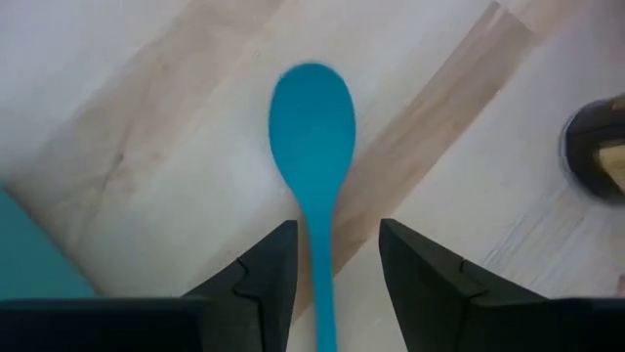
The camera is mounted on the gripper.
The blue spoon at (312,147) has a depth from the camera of 13 centimetres.
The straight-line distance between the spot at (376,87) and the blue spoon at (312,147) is 4 centimetres.
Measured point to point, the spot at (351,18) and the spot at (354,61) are 2 centimetres apart.
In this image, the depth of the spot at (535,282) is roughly 14 centimetres.
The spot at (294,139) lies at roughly 13 centimetres from the camera.
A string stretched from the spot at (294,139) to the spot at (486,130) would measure 9 centimetres.
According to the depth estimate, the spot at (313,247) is 13 centimetres from the camera.
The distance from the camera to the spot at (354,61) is 14 centimetres.
